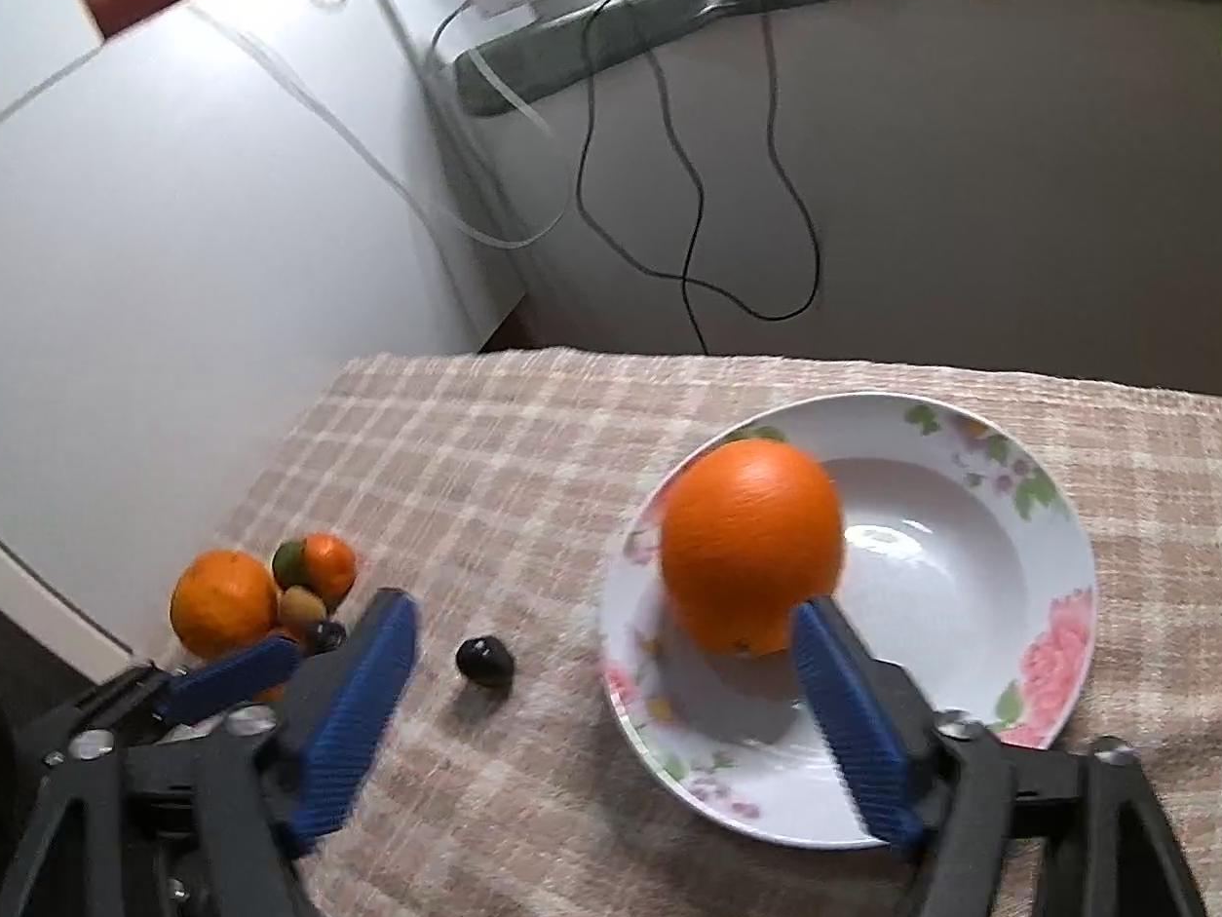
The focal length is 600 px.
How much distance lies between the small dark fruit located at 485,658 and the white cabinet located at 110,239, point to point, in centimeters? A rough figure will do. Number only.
44
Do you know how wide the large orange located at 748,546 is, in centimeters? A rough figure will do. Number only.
6
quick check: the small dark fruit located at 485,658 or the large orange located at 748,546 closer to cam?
large orange
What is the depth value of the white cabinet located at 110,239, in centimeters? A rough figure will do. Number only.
34
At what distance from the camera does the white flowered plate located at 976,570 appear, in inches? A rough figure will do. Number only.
7
